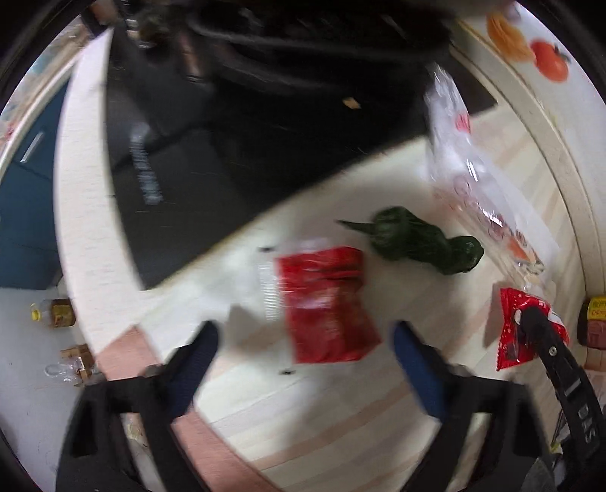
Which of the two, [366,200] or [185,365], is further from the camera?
[366,200]

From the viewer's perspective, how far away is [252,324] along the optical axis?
0.438ft

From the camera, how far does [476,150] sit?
15.0cm

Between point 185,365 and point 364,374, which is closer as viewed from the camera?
point 185,365

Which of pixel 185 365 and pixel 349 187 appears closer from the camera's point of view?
pixel 185 365

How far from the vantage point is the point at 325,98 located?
14.7 cm

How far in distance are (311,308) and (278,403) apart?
0.232 feet

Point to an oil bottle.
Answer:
(53, 312)

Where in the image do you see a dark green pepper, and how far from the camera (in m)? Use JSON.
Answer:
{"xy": [417, 242], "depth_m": 0.128}

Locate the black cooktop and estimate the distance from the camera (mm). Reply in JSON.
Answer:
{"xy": [227, 159], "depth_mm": 141}

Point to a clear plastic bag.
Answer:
(466, 182)

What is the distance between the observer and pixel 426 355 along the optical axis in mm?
79

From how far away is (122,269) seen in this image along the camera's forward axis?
133 millimetres

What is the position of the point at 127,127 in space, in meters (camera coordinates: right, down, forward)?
(-0.164, -0.119, 0.142)

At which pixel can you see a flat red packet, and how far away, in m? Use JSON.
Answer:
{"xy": [326, 303], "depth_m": 0.123}

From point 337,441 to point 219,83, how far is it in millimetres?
297

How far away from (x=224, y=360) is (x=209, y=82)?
219 millimetres

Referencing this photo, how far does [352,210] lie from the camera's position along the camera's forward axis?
14.1 centimetres

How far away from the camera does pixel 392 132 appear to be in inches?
5.78

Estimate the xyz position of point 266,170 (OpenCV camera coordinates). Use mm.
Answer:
(-24, -55, 141)

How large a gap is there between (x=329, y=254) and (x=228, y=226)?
0.064m

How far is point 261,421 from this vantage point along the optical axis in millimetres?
127
